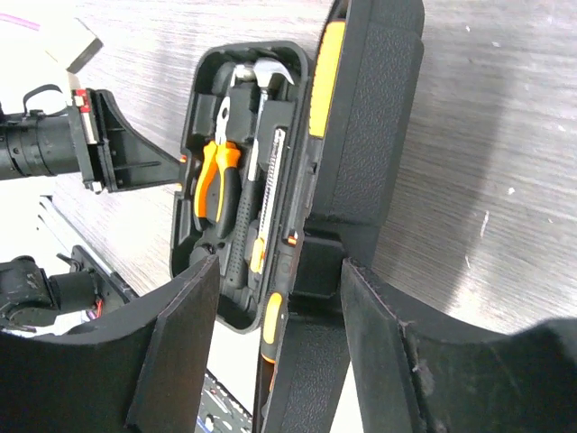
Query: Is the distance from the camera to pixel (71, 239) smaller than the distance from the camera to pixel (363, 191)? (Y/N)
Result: N
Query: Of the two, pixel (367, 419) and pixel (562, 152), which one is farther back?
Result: Pixel (562, 152)
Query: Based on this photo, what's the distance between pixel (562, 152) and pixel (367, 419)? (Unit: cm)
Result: 19.0 cm
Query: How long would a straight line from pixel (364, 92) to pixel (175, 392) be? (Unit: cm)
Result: 12.4 cm
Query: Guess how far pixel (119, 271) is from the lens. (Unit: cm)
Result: 53.6 cm
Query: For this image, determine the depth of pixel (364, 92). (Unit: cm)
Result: 14.1 cm
